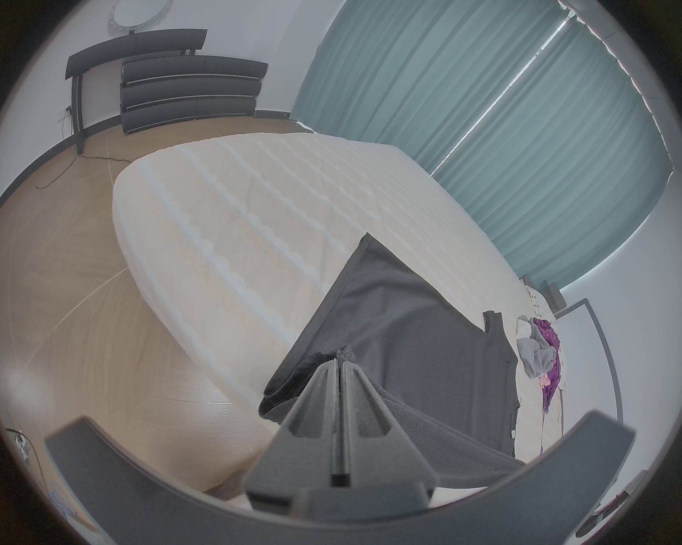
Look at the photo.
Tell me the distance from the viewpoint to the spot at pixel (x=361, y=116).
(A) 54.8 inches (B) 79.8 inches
(A) 54.8 inches
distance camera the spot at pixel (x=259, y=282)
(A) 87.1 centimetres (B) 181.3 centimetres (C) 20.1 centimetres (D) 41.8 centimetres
(C) 20.1 centimetres
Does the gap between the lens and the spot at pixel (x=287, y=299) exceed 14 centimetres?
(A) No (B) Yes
(B) Yes
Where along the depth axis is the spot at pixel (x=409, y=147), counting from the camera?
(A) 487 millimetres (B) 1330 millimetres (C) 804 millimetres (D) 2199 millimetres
(B) 1330 millimetres
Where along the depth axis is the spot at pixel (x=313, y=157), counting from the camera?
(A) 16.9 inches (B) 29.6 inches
(A) 16.9 inches
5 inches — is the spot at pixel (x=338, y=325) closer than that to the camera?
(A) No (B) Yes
(A) No
